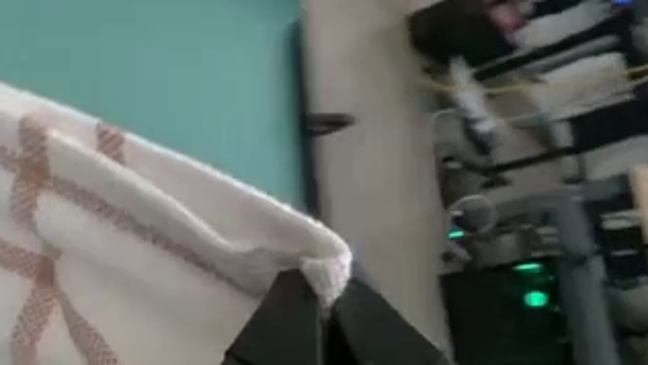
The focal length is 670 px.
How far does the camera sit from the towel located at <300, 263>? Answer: 10.8 cm
